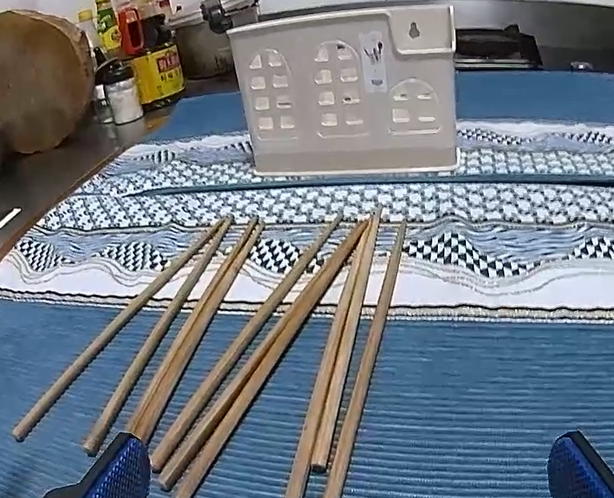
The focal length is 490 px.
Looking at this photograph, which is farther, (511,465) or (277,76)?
(277,76)

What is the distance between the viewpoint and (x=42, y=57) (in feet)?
2.51

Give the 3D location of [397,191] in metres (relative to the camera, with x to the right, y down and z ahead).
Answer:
(0.075, -0.049, 0.406)

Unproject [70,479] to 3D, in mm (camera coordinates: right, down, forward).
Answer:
(-126, 115, 214)

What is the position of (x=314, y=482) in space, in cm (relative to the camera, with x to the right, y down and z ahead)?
(0.2, 10.0, 19.6)

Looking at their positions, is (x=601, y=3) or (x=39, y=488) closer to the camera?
(x=39, y=488)

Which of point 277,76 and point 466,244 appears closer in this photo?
point 466,244

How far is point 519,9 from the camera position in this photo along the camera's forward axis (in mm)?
1007

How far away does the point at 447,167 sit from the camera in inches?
16.39

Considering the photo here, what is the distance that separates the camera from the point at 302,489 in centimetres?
18.9

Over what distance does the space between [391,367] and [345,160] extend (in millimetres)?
235

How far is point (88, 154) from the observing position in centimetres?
77.3

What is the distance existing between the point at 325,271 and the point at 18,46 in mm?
815

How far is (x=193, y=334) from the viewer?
28.8cm

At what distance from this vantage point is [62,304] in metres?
0.36

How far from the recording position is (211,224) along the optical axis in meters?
0.42

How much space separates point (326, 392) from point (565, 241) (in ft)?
0.67

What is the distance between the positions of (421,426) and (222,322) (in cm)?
14.3

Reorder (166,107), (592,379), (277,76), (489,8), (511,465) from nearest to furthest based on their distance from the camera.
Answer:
(511,465) → (592,379) → (277,76) → (166,107) → (489,8)

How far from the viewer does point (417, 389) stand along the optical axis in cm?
23.1

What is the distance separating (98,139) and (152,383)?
28.17 inches

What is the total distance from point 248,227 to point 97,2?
87.2 cm

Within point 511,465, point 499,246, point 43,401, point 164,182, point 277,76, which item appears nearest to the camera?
point 511,465
